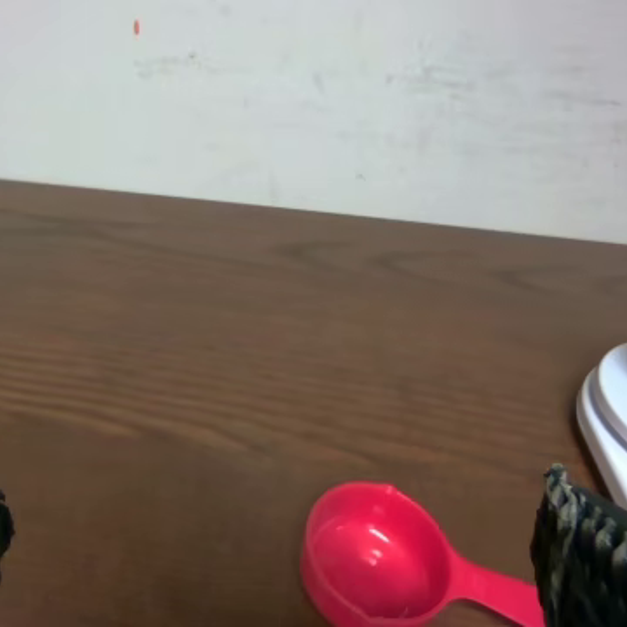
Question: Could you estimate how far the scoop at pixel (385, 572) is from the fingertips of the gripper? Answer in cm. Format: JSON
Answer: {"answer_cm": 18.3}

